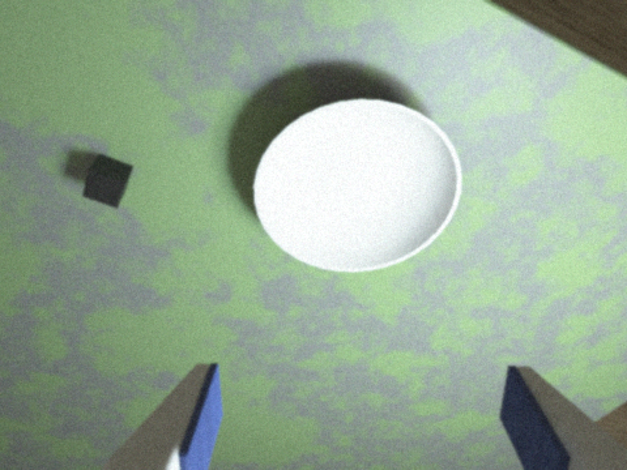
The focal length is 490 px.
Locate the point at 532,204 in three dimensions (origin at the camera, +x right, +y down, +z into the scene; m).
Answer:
(0.222, -0.031, 0.497)

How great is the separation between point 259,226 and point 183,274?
0.366ft

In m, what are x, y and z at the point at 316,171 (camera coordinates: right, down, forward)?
(0.003, -0.060, 0.463)

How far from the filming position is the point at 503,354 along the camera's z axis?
0.656m

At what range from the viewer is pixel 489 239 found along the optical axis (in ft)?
1.726

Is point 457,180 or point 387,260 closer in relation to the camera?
point 457,180

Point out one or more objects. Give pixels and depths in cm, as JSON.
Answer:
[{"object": "bowl", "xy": [357, 186], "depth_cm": 47.4}, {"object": "cube", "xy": [107, 180], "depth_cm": 43.3}]

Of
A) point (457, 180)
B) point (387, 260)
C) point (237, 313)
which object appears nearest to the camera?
point (457, 180)

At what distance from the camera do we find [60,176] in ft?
1.529

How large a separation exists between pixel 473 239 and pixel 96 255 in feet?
1.328

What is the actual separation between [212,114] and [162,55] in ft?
0.199

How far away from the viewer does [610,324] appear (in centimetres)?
62.1

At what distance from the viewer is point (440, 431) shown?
2.562ft

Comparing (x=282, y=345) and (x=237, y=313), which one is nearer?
(x=237, y=313)

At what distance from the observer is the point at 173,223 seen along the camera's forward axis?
504 mm

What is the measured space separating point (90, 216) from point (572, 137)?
0.469 meters

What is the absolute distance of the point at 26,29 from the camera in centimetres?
38.1

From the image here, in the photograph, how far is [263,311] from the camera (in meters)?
0.592
